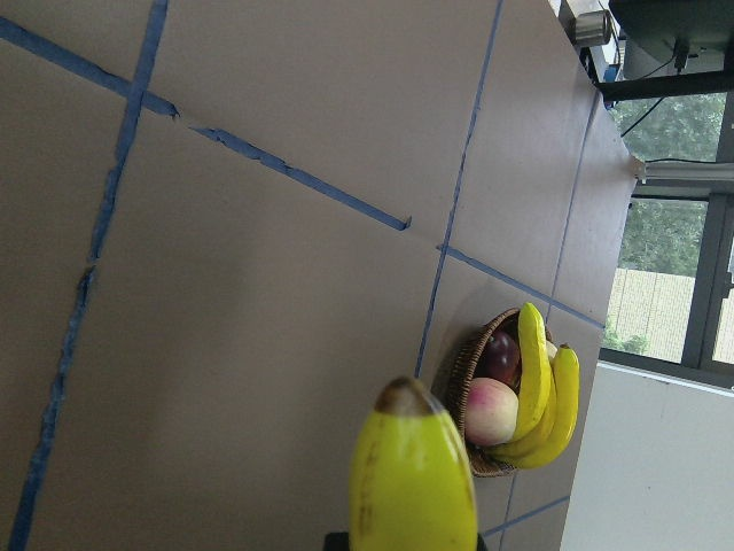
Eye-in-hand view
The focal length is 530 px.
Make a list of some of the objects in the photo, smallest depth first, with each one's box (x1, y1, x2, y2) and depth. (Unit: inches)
brown wicker basket: [445, 308, 520, 478], 27.9 in
black monitor: [609, 0, 734, 70], 36.0 in
silver metal cylinder: [572, 10, 612, 47], 36.8 in

